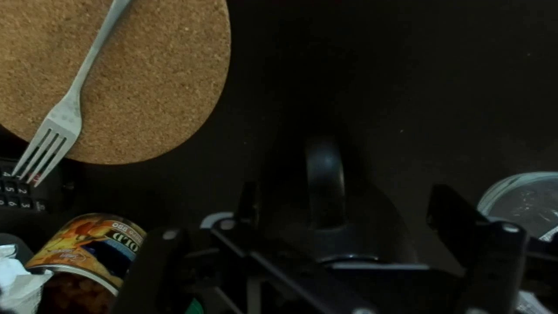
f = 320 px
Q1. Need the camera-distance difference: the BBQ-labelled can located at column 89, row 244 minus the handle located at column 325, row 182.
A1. roughly 2.7 in

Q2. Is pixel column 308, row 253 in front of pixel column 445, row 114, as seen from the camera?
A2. yep

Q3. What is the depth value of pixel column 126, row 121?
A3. roughly 8.7 in

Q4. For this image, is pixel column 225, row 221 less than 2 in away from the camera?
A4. nope

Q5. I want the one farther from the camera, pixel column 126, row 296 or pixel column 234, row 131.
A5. pixel column 234, row 131

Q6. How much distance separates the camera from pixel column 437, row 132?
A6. roughly 9.4 in

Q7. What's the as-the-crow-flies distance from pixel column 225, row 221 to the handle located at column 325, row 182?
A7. roughly 2.3 in

